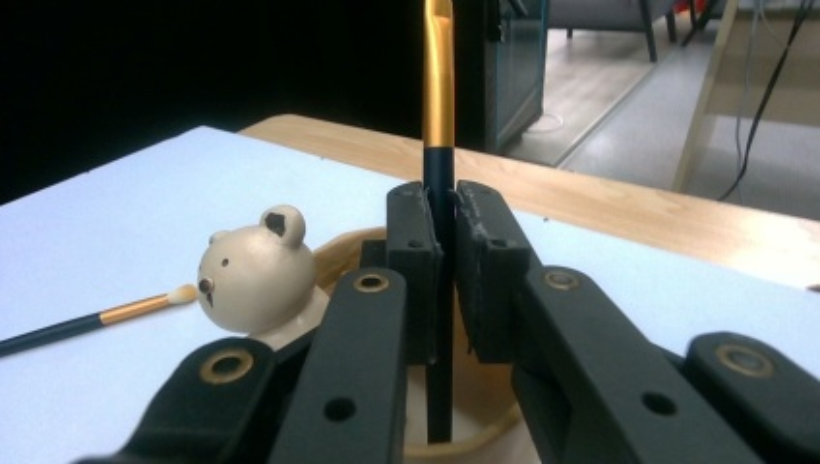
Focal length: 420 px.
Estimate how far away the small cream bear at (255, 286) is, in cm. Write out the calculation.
True size ≈ 2.3 cm
Opposite edges: (204, 309), (315, 260)
Size in the image = sqrt((315 - 204)^2 + (309 - 260)^2) = 121 px
Depth = focal length * true size / size in the image = 420 * 2.3 / 121 = 8.0 cm
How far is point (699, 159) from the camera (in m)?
1.52
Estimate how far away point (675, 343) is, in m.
0.18
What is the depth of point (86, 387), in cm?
19.2
